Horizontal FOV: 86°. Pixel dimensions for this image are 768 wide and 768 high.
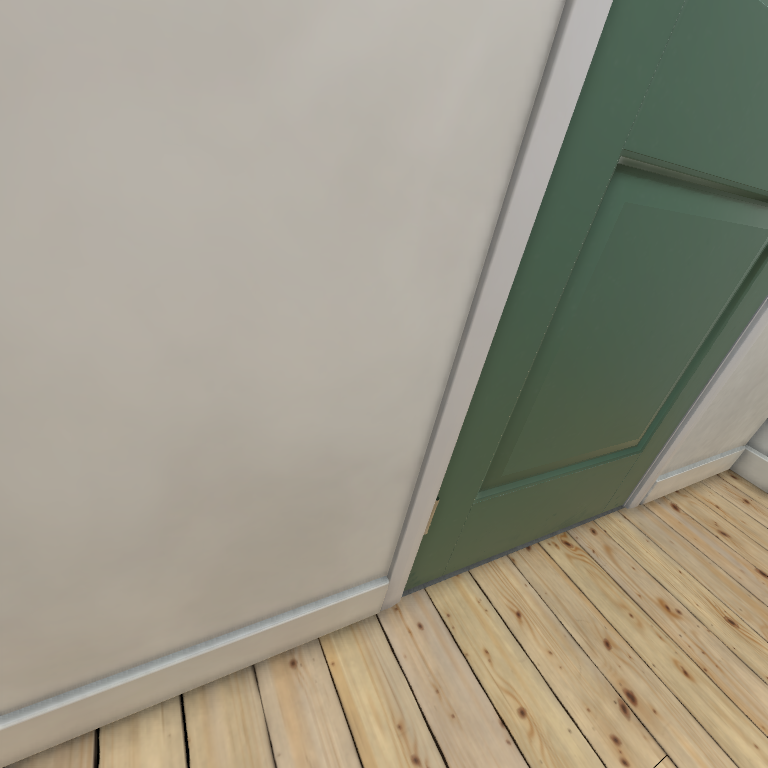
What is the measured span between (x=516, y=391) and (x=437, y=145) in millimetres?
402

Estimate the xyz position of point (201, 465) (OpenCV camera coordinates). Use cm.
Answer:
(-20.1, 9.0, 45.5)

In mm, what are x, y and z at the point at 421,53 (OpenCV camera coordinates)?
(30, -268, 336)

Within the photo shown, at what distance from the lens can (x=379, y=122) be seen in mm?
349

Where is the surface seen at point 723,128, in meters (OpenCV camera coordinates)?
(0.457, -0.344, 0.557)

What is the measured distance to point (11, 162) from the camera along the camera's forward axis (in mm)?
262

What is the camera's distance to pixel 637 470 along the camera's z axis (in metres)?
1.14

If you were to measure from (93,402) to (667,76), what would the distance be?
69.0 centimetres

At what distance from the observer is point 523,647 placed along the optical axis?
829 mm

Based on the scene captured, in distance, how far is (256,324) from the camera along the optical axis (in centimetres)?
39.6

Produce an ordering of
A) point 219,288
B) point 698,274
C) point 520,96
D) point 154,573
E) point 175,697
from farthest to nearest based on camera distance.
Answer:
point 698,274 > point 175,697 > point 154,573 > point 520,96 > point 219,288

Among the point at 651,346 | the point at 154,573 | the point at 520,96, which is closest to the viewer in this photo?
the point at 520,96

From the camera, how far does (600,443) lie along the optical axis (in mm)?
937

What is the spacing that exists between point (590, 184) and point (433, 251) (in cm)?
22.9

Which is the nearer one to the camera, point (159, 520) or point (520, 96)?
point (520, 96)

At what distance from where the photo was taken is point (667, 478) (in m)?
1.24

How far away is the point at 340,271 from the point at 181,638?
578mm

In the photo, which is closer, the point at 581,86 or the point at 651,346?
the point at 581,86

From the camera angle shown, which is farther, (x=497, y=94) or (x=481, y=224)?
(x=481, y=224)

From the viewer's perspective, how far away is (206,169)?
0.31m

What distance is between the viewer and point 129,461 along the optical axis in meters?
0.41

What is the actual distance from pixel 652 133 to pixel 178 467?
677 millimetres

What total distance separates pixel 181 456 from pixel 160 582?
0.21 meters
